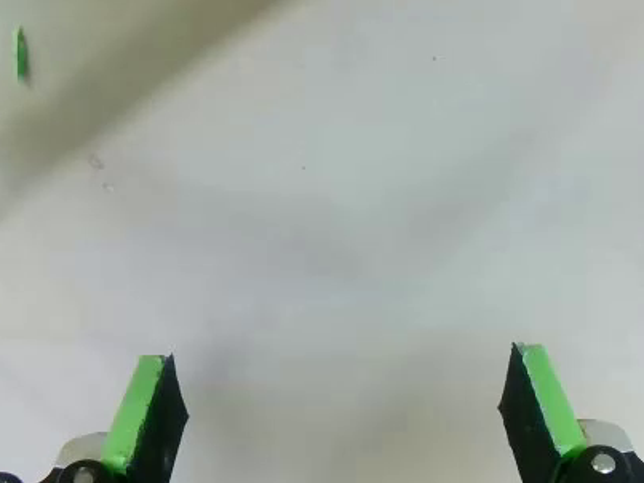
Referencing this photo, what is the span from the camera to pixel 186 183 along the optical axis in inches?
9.73

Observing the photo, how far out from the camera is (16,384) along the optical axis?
10.07 inches

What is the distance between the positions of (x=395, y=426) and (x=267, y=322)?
2.70 inches

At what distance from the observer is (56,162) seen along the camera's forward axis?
0.841 feet

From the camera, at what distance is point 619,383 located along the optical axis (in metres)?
0.22

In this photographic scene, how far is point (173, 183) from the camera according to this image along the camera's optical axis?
248 mm

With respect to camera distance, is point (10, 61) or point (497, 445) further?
point (10, 61)

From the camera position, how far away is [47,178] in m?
0.26

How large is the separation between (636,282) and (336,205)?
0.434 ft

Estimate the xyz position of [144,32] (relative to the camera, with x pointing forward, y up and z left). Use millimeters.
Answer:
(253, 97, 84)

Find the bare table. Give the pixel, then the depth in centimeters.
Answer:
[459, 184], 23.2 centimeters

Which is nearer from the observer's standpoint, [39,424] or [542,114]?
[542,114]

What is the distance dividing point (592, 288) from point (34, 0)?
0.30 metres

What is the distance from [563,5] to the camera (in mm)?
228

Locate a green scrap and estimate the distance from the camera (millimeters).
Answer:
(19, 51), 263 millimeters

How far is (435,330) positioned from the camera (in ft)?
0.76

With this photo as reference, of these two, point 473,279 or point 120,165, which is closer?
point 473,279

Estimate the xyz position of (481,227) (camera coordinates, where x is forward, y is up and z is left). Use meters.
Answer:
(0.230, 0.005, -0.065)

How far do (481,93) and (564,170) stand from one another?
4.8cm
